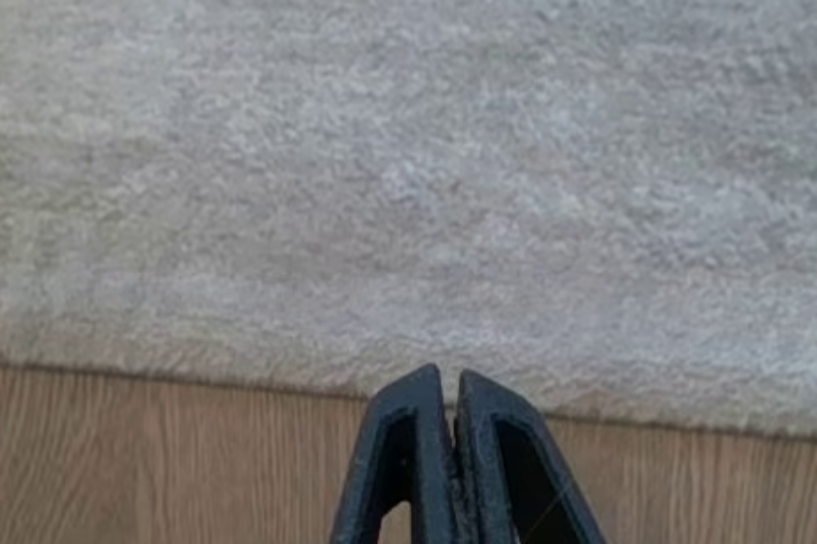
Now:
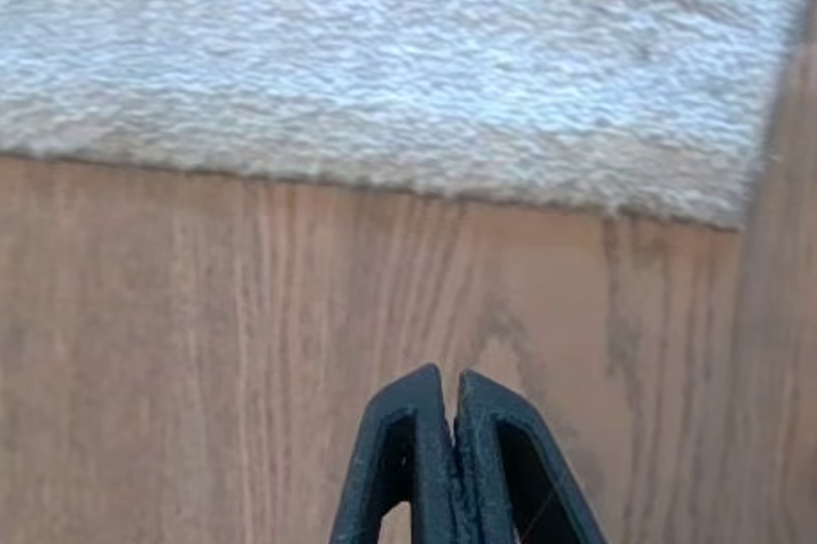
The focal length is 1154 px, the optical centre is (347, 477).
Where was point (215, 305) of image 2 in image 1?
[651, 532]
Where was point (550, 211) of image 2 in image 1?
out of view
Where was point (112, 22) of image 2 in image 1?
[595, 312]
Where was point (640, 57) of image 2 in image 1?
out of view
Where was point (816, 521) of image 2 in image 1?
out of view
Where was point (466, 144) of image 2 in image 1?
out of view
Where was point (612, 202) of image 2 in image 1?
out of view
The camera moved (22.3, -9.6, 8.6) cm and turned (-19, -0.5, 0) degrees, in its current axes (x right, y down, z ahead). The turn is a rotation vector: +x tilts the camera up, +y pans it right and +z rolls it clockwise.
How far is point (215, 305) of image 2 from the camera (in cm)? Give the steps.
Match in image 1: (651, 532)
Lens distortion: small
With the camera's turn undone = (651, 532) rotated by (19, 0.5, 0) degrees = (674, 140)
Shift in x = 674 - 215 = 459 px
Pixels from centre = 674 - 347 = 327 px
Depth = (focal length * move right - pixels from centre * move ahead) / shift = (1154 * 22.3 - 327 * 8.6) / 459 = (25734.2 - 2812.2) / 459 = 22922 / 459 = 49.9 cm
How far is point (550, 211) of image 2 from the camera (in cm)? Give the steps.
Match in image 1: out of view, so can't triangulate
Estimated depth ≈ 47.6 cm
